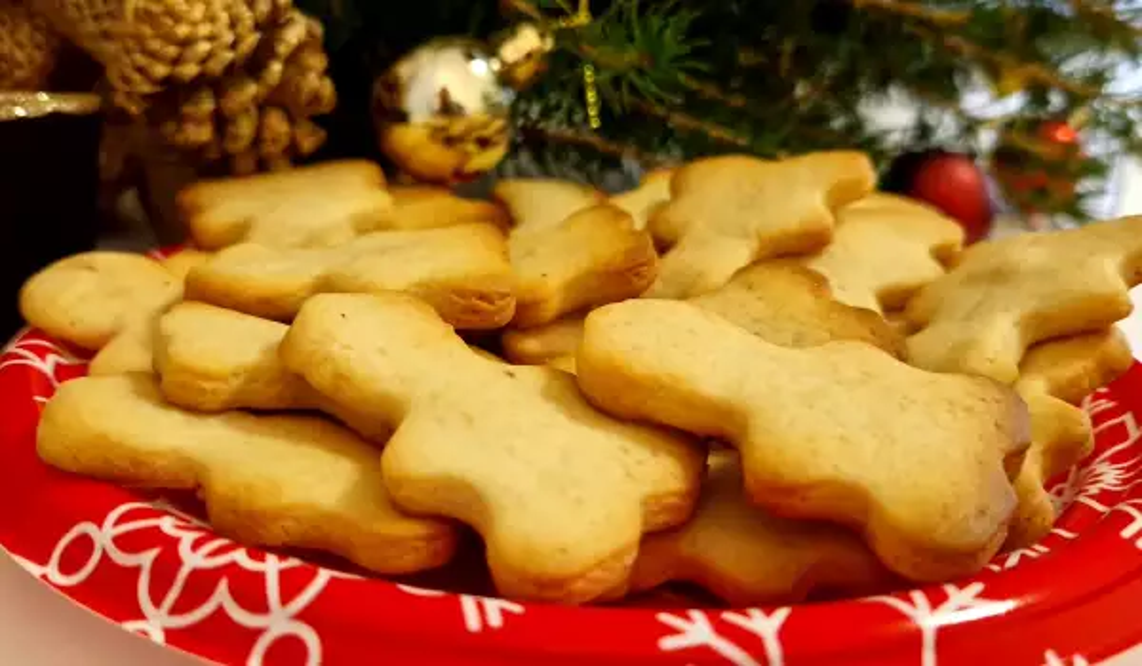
Q: Length of the straight line joining the bone-shaped cookie at (x=825, y=429) and the gold christmas ornament at (x=455, y=103)?
A: 16.2 cm B: 23.6 cm
A: A: 16.2 cm
Q: Which is closer to the camera if you compare the gold christmas ornament at (x=455, y=103) and the bone-shaped cookie at (x=825, y=429)?
A: the bone-shaped cookie B: the gold christmas ornament
A: A: the bone-shaped cookie
Q: gripper aperture needed for the bone-shaped cookie at (x=825, y=429)?
A: 3.4 cm B: 2.1 cm
A: A: 3.4 cm
Q: How much does the bone-shaped cookie at (x=825, y=429) measure along its longest side?
A: 8.5 cm B: 15.4 cm C: 2.6 cm D: 4.7 cm
A: A: 8.5 cm
